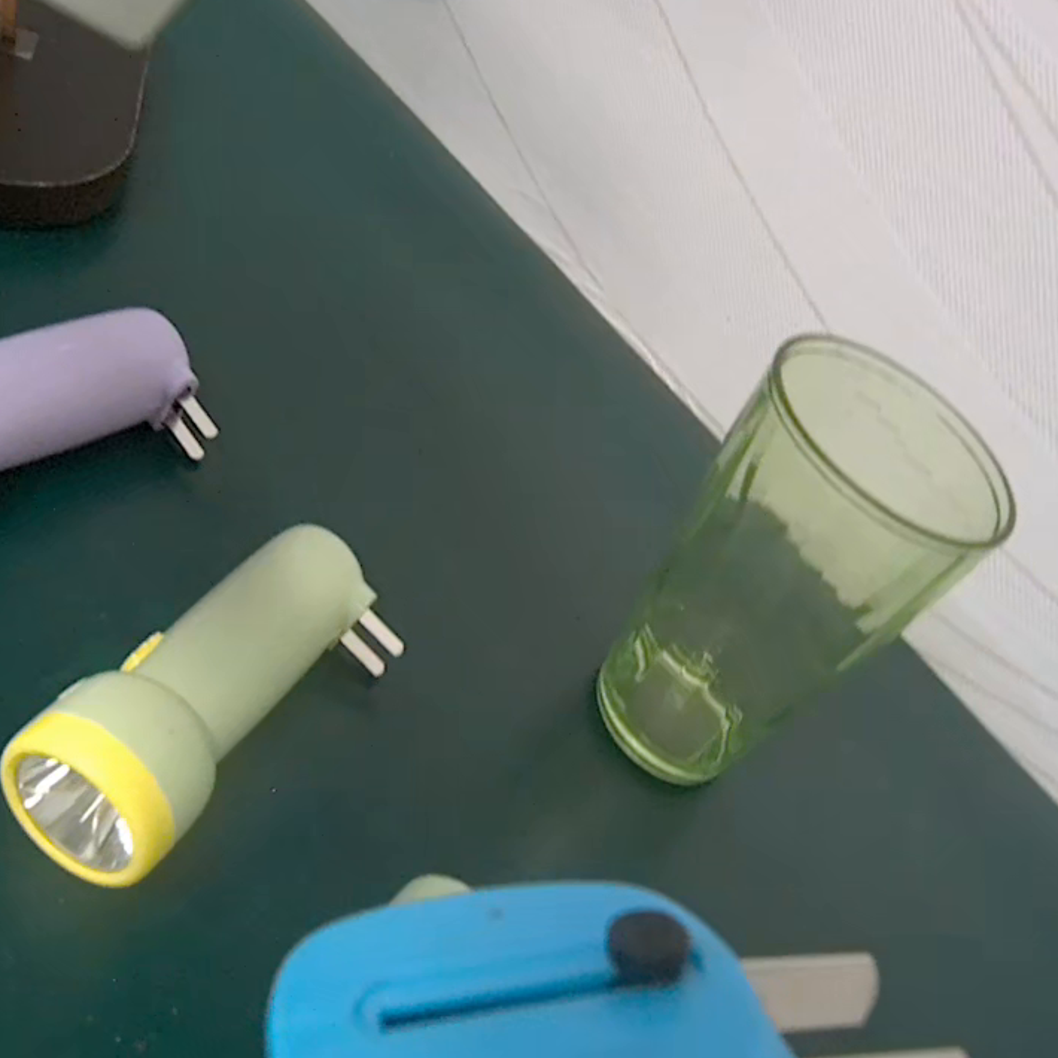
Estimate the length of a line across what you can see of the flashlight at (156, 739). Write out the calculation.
Physical size ~ 12.4 cm
Edge pixels: (36, 842), (358, 567)
Size in the image = sqrt((358 - 36)**2 + (842 - 567)**2) = 423 px
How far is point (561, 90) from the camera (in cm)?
55.2
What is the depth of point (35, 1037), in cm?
24.7
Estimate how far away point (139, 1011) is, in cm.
26.2
